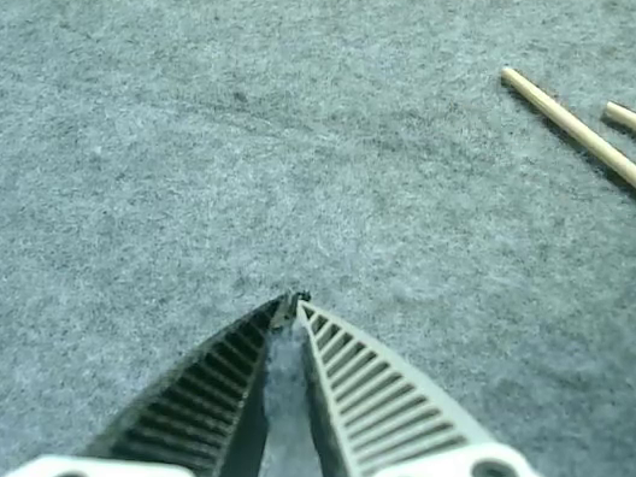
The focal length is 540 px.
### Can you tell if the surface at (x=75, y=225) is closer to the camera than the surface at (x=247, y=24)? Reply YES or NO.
YES

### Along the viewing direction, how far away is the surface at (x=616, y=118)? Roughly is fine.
19cm

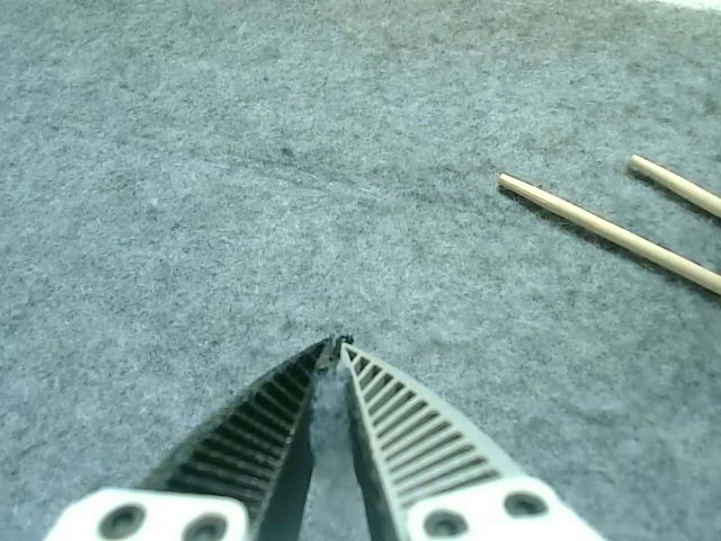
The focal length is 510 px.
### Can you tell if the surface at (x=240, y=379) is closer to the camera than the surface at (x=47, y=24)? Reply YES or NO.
YES

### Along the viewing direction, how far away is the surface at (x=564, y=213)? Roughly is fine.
19cm

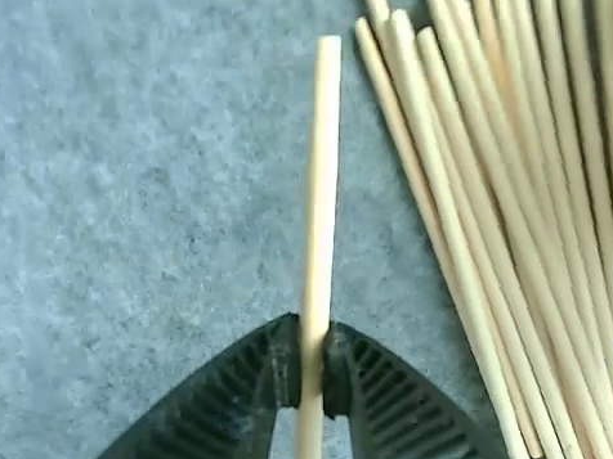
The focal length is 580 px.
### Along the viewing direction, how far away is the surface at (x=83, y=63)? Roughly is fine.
18cm

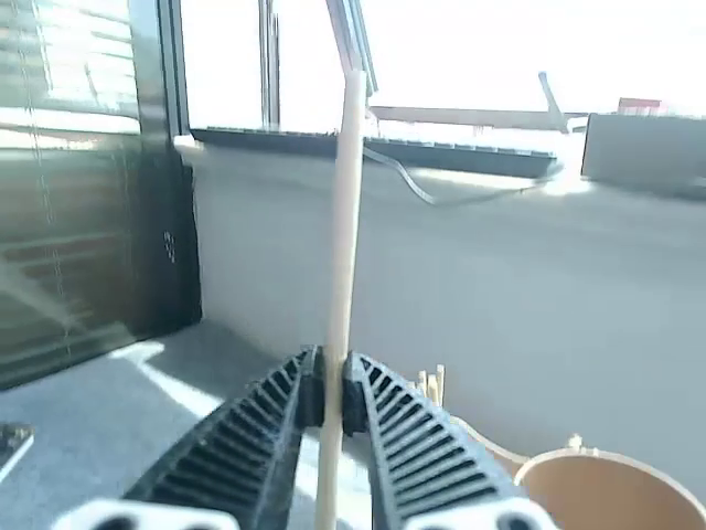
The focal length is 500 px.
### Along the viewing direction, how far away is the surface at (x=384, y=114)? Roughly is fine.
93cm

